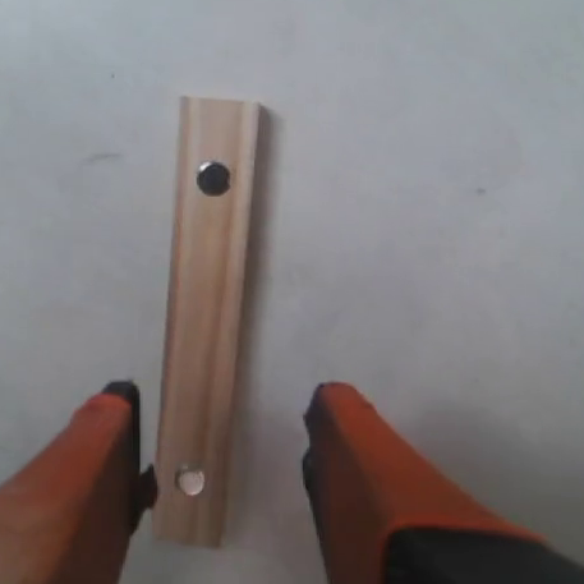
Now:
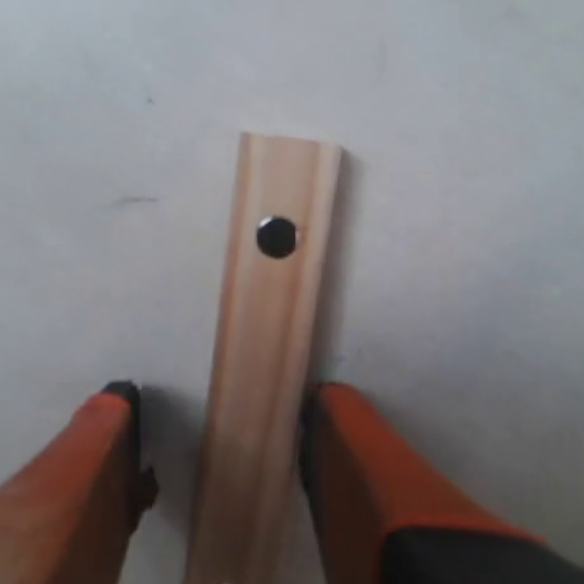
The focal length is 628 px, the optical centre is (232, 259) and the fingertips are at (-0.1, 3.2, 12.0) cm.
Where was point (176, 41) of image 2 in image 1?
[130, 27]
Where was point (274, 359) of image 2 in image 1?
[216, 282]
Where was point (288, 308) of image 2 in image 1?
[225, 237]
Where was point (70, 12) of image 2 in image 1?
[47, 8]
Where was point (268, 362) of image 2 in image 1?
[212, 285]
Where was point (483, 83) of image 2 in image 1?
[369, 44]
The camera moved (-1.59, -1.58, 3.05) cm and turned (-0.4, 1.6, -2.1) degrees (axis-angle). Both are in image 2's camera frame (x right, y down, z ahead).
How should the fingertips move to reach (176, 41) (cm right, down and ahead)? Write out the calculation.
Match in image 1: (130, 27)
Lens distortion: small
With the camera's turn undone = (130, 27) rotated by (0.4, -1.6, 2.1) degrees = (120, 17)
Disparity in x = 120 − 176 = -56 px
Pixels from centre = 120 − 232 = -112 px
Depth = (focal length × move right − pixels from centre × move ahead) / disparity = (628 × (-1.59) − (-112) × 3.05) / (-56) = (-998.52 − (-341.6)) / (-56) = -656.92 / (-56) = 11.7 cm
Right of the camera = (x − centre x) × depth / focal length = (176 − 232) × 11.7 / 628 = -1.0 cm
Down from the camera = (y − centre y) × depth / focal length = (41 − 259) × 11.7 / 628 = -4.1 cm
Offset = (right, down, depth) − fingertips = (-1.0, -4.1, 11.7) − (-0.1, 3.2, 12.0) = (-0.9, -7.3, -0.3) cm
Between the fingers? no
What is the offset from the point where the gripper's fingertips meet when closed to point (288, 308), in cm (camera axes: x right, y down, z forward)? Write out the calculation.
Match in image 1: (225, 237)
Lens distortion: small
With the camera's turn undone = (225, 237) rotated by (0.4, -1.6, 2.1) degrees = (208, 232)
Disparity in x = 208 − 288 = -80 px
Pixels from centre = 208 − 232 = -24 px
Depth = (focal length × move right − pixels from centre × move ahead) / disparity = (628 × (-1.59) − (-24) × 3.05) / (-80) = (-998.52 − (-73.2)) / (-80) = -925.32 / (-80) = 11.6 cm
Right of the camera = (x − centre x) × depth / focal length = (288 − 232) × 11.6 / 628 = 1.0 cm
Down from the camera = (y − centre y) × depth / focal length = (308 − 259) × 11.6 / 628 = 0.9 cm
Offset = (right, down, depth) − fingertips = (1.0, 0.9, 11.6) − (-0.1, 3.2, 12.0) = (1.1, -2.3, -0.4) cm
Between the fingers? no
